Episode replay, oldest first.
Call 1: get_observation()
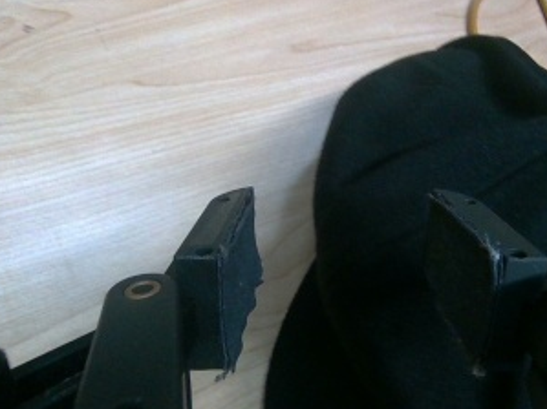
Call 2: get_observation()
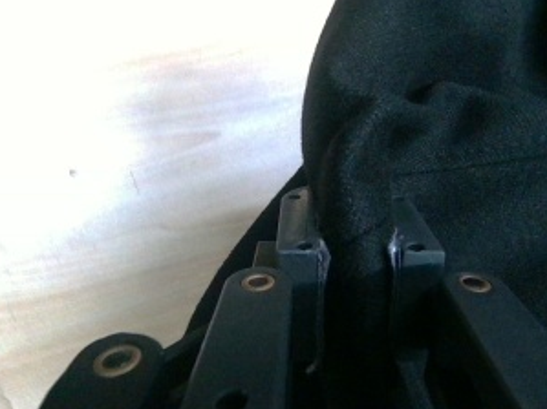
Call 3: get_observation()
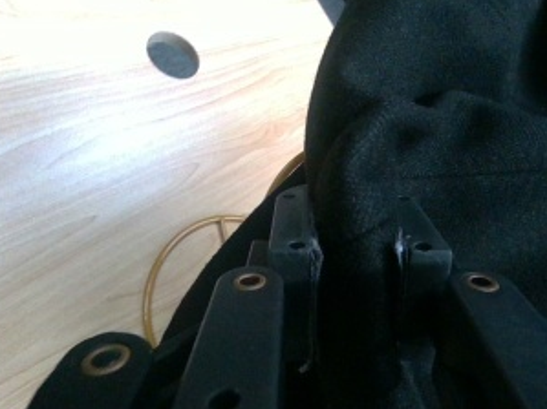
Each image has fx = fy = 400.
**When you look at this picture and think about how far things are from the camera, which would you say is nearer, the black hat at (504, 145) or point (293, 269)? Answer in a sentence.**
Point (293, 269) sits closer.

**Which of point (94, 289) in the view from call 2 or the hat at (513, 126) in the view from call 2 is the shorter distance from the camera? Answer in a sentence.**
The hat at (513, 126) in the view from call 2 is closer.

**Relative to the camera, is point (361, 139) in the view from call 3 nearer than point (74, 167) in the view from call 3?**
Yes.

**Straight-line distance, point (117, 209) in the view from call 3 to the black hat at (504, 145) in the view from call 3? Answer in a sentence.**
The distance is about 268 mm.

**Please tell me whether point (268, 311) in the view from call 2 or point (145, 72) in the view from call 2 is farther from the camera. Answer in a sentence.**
That would be point (145, 72) in the view from call 2.

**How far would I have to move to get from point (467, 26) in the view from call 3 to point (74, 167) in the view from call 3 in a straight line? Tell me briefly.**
Around 275 mm, point to point.

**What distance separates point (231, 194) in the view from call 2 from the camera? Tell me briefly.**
Depth: 269 mm.

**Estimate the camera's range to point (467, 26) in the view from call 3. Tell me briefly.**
Maybe 158 mm.

